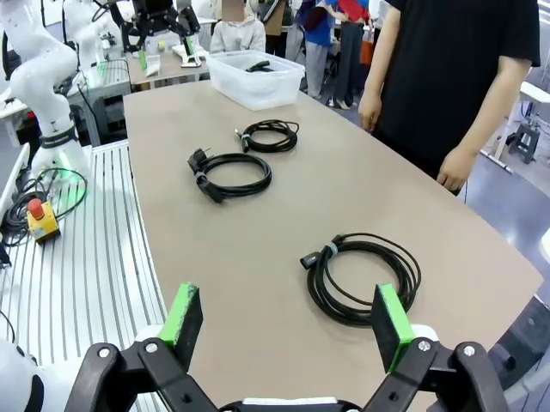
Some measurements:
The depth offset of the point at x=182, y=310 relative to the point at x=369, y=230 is -15.6 inches.
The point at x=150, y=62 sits 72.6 inches from the camera.
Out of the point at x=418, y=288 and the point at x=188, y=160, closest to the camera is the point at x=418, y=288.
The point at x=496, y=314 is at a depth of 14.6 inches.
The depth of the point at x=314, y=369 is 12.7 inches.
